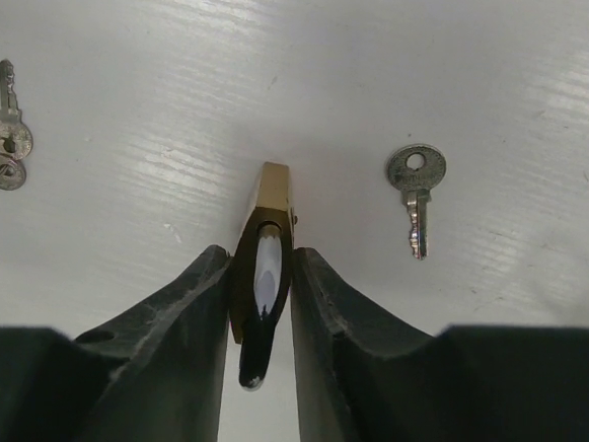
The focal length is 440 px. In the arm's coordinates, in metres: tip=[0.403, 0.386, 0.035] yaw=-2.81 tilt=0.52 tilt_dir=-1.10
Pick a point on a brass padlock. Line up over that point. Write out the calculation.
Brass padlock: pixel (271, 191)
Where the gripper would land: (259, 250)
Offset right in the image ≈ 0.003 m
Offset up in the image ≈ 0.025 m
Image right, in the arm's axes = (cos(yaw), sin(yaw)) = (cos(-2.81), sin(-2.81)) = (-0.946, -0.326)
Image up, in the arm's axes = (-sin(yaw), cos(yaw)) = (0.326, -0.946)
Move = offset right × image right + offset up × image up = 0.003 × (-0.946, -0.326) + 0.025 × (0.326, -0.946) = (0.005, -0.025) m
Target = tip + move = (0.403, 0.386) + (0.005, -0.025) = (0.408, 0.361) m
Length of the move = √(0.005² + (-0.025)²) = 0.025 m
Lined up already (within 0.02 m)? 0.025 ≥ 0.02, so no
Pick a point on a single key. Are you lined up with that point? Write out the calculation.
Single key: pixel (416, 195)
Where the gripper would land: (259, 250)
Offset right in the image ≈ 0.053 m
Offset up in the image ≈ 0.017 m
Image right, in the arm's axes = (cos(yaw), sin(yaw)) = (cos(-2.81), sin(-2.81)) = (-0.946, -0.326)
Image up, in the arm's axes = (-sin(yaw), cos(yaw)) = (0.326, -0.946)
Move = offset right × image right + offset up × image up = 0.053 × (-0.946, -0.326) + 0.017 × (0.326, -0.946) = (-0.045, -0.033) m
Target = tip + move = (0.403, 0.386) + (-0.045, -0.033) = (0.358, 0.353) m
Length of the move = √((-0.045)² + (-0.033)²) = 0.056 m
Lined up (within 0.02 m)? 0.056 ≥ 0.02, so no
